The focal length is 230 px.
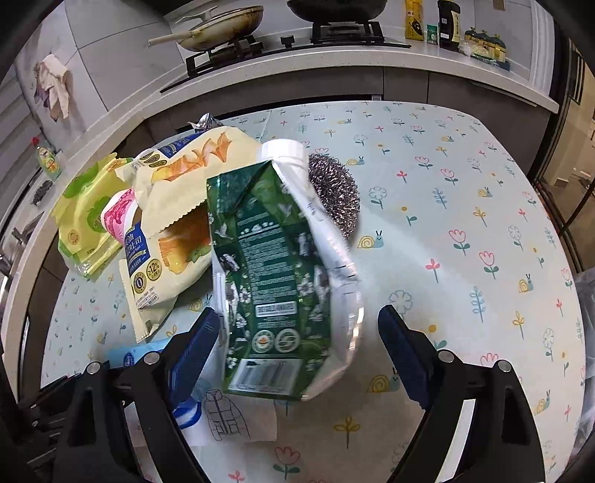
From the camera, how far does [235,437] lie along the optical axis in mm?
102

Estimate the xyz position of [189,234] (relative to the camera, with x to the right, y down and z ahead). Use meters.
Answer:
(-0.073, -0.010, 0.140)

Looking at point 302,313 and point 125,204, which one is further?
point 125,204

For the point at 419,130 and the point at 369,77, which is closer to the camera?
the point at 419,130

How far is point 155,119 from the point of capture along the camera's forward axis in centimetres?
51.6

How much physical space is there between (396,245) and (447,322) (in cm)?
6.7

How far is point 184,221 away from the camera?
0.143 m

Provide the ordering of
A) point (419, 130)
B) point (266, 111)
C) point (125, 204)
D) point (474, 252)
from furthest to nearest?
point (266, 111)
point (419, 130)
point (125, 204)
point (474, 252)

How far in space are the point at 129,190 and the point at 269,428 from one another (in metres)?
0.274

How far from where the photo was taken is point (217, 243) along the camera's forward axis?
0.358 ft

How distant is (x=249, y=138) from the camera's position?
16.3 centimetres

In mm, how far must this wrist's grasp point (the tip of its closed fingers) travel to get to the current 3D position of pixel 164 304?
98

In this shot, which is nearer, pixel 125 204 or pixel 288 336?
pixel 288 336

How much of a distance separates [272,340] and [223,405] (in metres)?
0.066

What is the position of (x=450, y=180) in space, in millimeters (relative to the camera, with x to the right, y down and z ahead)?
(147, -67, 182)

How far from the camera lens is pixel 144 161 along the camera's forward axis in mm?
156

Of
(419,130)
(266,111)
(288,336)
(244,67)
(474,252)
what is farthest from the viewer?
(244,67)

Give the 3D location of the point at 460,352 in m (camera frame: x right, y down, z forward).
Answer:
(0.099, 0.063, 0.106)

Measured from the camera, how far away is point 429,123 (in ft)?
0.806

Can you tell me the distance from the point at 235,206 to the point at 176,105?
24.58 inches

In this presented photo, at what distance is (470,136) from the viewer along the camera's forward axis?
221mm

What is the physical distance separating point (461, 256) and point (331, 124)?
22.9cm

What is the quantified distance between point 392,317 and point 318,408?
69 mm

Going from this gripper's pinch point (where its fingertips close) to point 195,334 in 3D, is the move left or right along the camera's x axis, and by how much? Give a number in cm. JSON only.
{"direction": "left", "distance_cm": 4.5}

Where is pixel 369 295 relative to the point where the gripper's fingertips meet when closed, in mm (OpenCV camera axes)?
(44, -7, 12)

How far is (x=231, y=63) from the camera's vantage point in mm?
476

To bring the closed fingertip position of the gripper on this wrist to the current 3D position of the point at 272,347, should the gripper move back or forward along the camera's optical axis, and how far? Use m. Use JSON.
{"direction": "back", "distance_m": 0.029}
